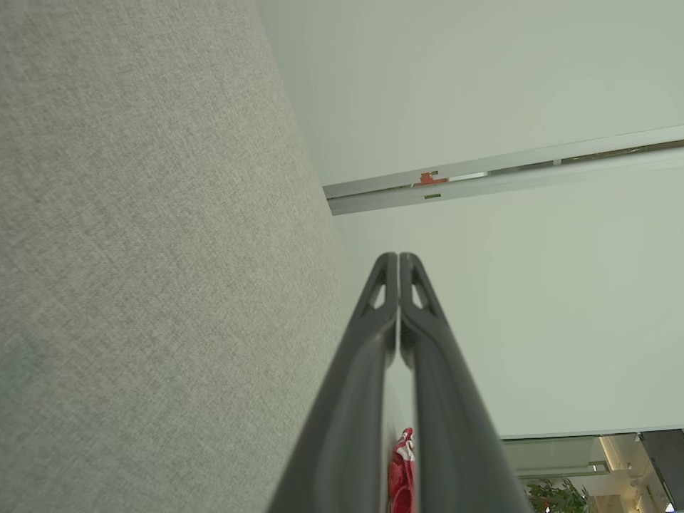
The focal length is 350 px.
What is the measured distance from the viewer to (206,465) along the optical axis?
20.6 cm

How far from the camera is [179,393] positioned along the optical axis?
0.640ft

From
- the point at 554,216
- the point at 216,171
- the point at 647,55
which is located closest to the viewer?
the point at 216,171

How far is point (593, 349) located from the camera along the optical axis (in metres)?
0.845

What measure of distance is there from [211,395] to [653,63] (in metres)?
0.777

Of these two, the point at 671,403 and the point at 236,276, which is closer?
the point at 236,276

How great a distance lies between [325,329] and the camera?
365 mm

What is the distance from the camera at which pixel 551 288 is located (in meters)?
0.782

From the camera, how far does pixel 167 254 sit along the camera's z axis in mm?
197

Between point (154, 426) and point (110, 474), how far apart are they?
0.082 feet

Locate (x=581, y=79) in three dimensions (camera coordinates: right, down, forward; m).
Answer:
(0.419, -0.312, 0.546)

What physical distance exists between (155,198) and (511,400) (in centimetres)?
113.3

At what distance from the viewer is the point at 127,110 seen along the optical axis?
18.3 centimetres

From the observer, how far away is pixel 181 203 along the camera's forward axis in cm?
20.8

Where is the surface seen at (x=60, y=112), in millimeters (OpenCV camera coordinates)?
(-117, -60, 154)

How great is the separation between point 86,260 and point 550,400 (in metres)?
1.189

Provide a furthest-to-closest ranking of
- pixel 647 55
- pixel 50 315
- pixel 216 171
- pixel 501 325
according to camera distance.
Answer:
pixel 501 325, pixel 647 55, pixel 216 171, pixel 50 315

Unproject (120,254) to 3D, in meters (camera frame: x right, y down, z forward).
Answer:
(-0.102, -0.001, 0.173)

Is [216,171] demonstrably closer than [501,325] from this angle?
Yes

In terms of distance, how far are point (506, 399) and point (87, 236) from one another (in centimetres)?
114.5

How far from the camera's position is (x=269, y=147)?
31.1 cm

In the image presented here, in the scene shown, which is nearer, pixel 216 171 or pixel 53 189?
pixel 53 189

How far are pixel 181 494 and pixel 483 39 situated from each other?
0.698 meters
